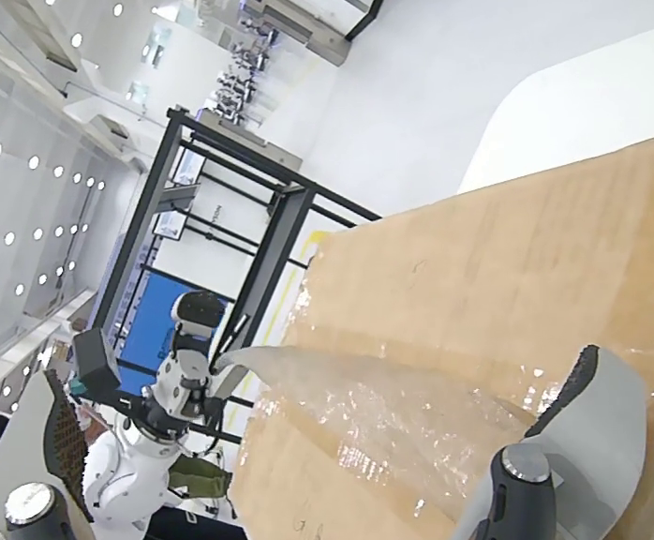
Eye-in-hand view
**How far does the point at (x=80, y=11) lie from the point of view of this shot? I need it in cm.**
504.5 cm

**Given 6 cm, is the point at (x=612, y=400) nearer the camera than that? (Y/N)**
N

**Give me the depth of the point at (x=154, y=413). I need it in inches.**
18.2 in

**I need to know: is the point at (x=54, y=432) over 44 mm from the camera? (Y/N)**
Y

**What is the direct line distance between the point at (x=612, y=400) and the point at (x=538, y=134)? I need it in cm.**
43.0 cm

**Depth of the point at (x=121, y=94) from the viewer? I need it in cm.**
530.1 cm

